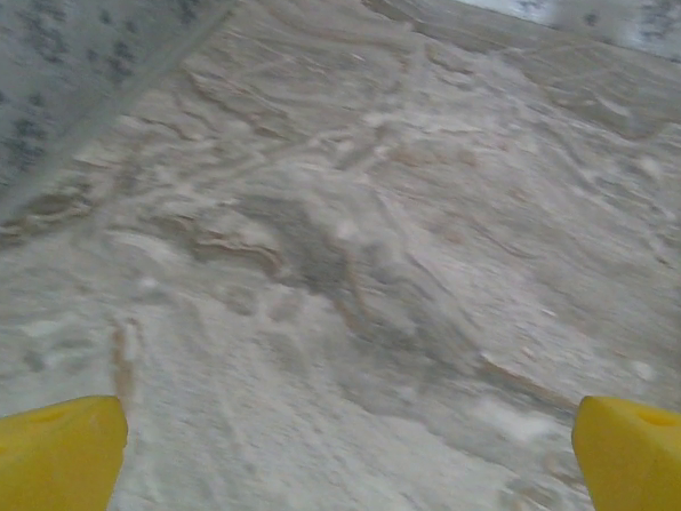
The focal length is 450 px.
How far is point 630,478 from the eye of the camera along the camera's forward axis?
0.248 ft

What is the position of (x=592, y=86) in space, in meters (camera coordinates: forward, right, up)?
(0.380, 0.217, 0.145)

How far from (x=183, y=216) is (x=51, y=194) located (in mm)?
82

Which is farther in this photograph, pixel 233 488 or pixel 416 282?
pixel 416 282

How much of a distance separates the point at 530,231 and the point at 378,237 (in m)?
0.098

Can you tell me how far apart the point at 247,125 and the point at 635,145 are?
29.4cm

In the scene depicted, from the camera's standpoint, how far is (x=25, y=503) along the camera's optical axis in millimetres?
67

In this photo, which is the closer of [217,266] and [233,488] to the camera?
[233,488]

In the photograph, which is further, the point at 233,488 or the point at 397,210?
the point at 397,210

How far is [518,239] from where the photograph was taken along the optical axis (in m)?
0.278

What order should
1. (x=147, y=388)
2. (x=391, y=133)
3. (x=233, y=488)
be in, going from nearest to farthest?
(x=233, y=488) < (x=147, y=388) < (x=391, y=133)

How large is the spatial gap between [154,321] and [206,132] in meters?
0.145

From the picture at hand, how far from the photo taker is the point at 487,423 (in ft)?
0.696

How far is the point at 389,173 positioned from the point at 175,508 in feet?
0.729

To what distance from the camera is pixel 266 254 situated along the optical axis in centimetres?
25.7

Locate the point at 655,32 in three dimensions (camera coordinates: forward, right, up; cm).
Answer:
(41.0, 29.3, 20.7)

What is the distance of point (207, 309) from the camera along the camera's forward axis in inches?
9.25

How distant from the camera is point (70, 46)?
33.6 centimetres

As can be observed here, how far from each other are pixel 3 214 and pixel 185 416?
0.168m

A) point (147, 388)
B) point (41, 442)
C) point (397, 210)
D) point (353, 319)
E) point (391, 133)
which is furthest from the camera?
point (391, 133)

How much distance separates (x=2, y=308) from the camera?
226 mm

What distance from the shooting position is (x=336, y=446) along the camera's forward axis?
201 millimetres

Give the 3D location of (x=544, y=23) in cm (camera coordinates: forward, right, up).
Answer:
(43.5, 20.1, 22.8)
